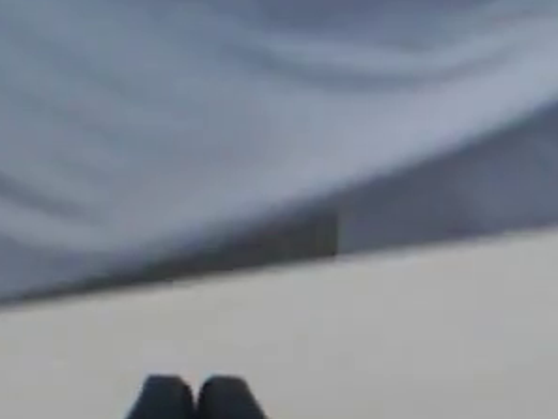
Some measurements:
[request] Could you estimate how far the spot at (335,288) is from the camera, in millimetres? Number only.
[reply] 701
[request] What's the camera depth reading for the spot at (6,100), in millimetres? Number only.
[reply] 694
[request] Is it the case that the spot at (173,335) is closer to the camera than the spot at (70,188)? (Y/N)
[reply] Y
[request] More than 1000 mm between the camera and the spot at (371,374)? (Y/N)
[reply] N
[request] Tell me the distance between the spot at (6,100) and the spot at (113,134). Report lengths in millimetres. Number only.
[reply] 91
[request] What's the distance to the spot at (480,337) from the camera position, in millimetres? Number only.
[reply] 654
